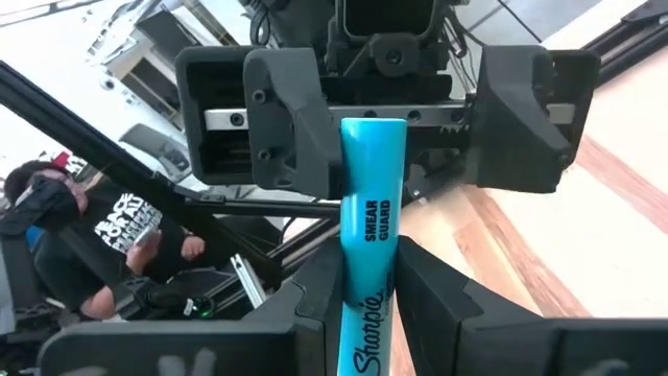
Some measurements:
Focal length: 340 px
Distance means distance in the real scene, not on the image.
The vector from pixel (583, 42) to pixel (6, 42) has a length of 4.308 m.
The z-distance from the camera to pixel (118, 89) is 3.568 m.
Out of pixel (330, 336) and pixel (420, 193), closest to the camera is pixel (330, 336).
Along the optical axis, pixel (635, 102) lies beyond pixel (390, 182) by 0.321 m.
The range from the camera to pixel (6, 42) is 3.016 m.
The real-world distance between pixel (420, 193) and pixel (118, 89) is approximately 4.047 m.
